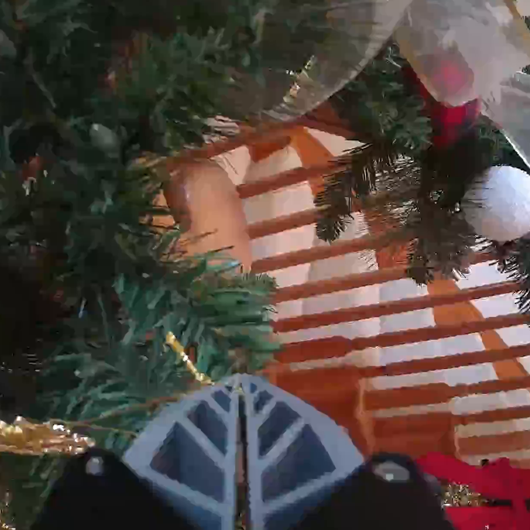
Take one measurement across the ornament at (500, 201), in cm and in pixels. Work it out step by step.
Physical size ≈ 6.5 cm
Edge pixels: (477, 178), (529, 230)
Apparent size = sqrt((529 - 477)^2 + (230 - 178)^2) = 74 px
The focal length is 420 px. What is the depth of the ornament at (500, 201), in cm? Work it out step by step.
Depth = focal length * physical size / apparent size = 420 * 6.5 / 74 = 36.9 cm
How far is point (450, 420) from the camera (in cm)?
93.9
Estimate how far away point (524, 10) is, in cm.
127.4
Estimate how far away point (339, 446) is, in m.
0.080
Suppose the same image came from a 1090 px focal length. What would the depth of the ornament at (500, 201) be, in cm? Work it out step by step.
Depth = focal length * physical size / apparent size = 1090 * 6.5 / 74 = 95.7 cm
